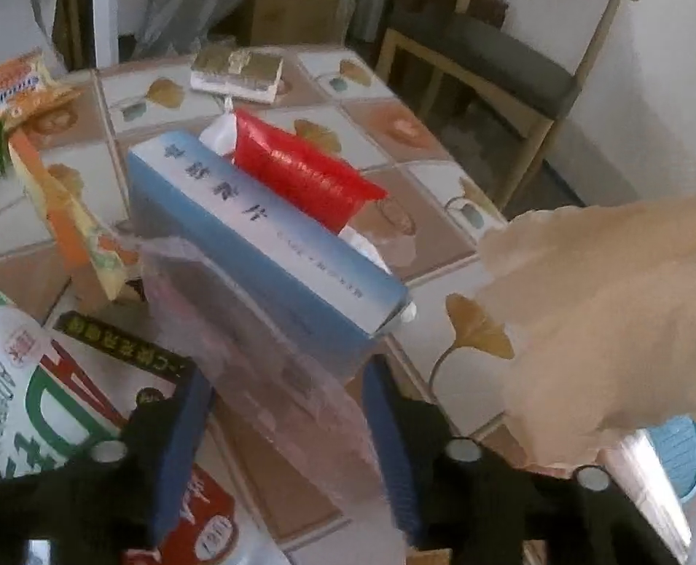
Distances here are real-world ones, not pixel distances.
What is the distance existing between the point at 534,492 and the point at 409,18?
95.5 cm

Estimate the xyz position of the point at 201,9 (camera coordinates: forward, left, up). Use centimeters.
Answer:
(101.4, 38.2, 75.1)

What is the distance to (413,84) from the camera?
129.1 cm

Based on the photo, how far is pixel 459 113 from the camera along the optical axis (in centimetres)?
144.4

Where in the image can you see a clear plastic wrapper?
[256,349]

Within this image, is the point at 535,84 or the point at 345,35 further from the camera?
the point at 345,35

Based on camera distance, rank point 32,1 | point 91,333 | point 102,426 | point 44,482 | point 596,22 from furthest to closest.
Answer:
point 596,22
point 32,1
point 91,333
point 102,426
point 44,482

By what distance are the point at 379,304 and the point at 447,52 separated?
0.778 meters

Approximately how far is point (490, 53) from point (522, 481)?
0.920 metres

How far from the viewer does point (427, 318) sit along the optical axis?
0.825 feet

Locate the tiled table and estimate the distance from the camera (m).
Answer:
[439,173], 0.349 m

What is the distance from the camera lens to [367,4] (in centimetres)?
147.2

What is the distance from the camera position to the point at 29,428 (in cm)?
8.1

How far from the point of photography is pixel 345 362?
0.534ft

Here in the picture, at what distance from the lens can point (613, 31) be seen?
1.011m

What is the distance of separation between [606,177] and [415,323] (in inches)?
49.23

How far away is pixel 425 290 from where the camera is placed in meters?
0.265

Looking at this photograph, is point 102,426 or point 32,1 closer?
point 102,426

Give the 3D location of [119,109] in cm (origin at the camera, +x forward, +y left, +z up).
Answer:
(30.9, 18.3, 14.0)
